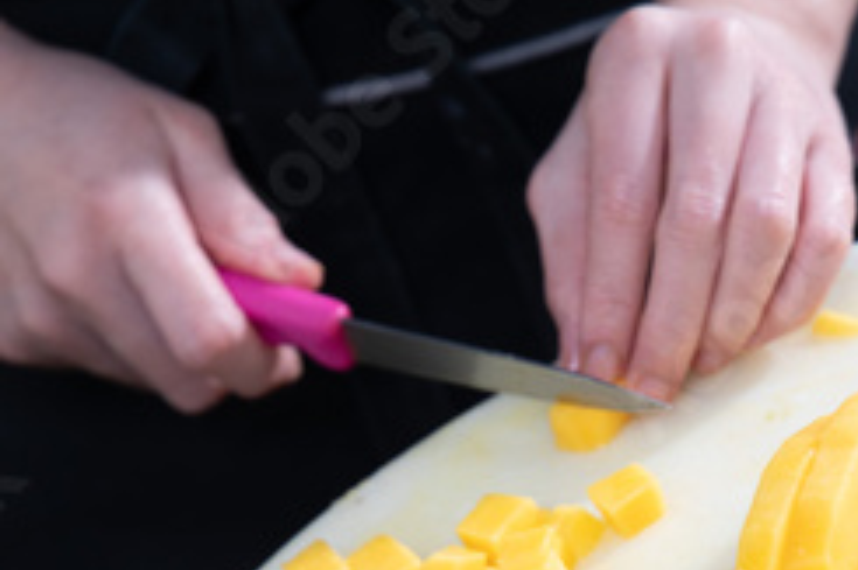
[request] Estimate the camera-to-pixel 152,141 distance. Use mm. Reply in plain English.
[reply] That's 1167 mm.
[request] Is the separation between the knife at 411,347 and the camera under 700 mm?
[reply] no
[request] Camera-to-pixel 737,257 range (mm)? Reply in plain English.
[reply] Pixel 737,257 sits about 1108 mm away.
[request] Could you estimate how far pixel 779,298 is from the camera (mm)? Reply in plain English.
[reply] 1122 mm or so.
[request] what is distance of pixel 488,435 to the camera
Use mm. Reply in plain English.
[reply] Roughly 1156 mm from the viewpoint.
